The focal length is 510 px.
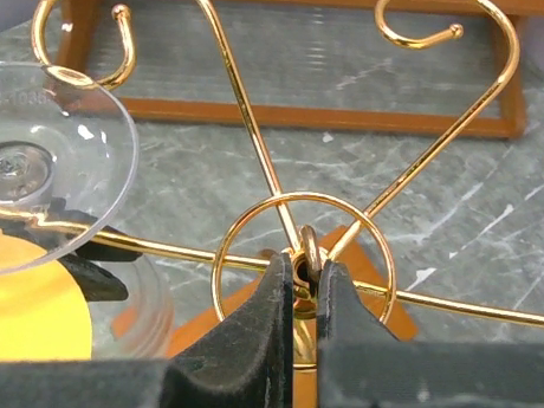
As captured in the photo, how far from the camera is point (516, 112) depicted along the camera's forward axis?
0.517 m

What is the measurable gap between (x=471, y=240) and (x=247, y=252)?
8.82 inches

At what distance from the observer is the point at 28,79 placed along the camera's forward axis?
6.38 inches

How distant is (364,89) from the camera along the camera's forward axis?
22.57 inches

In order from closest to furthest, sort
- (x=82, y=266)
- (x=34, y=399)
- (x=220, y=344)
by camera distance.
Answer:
(x=34, y=399), (x=220, y=344), (x=82, y=266)

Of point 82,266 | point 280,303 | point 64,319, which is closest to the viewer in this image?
point 280,303

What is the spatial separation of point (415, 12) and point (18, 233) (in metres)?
0.573

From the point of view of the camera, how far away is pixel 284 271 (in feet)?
0.432

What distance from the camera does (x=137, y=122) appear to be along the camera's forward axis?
568 millimetres

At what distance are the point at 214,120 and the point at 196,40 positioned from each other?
120mm

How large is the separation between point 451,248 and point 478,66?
0.234 m

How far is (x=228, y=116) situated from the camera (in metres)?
0.545

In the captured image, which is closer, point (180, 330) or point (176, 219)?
point (180, 330)

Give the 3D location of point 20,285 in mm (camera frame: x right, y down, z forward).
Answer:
(-66, 22, 145)

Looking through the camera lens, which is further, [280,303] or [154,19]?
[154,19]

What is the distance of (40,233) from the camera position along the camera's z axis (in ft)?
0.487

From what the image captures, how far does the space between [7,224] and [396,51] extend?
529 millimetres

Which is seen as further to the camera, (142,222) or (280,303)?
(142,222)

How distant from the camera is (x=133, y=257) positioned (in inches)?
8.39

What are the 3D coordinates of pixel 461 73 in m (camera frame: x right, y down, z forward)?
(0.222, -0.153, 0.579)

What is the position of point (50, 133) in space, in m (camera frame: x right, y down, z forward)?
(-0.064, -0.021, 0.159)

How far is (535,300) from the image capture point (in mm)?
471

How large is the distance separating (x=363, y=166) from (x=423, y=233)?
3.76 inches
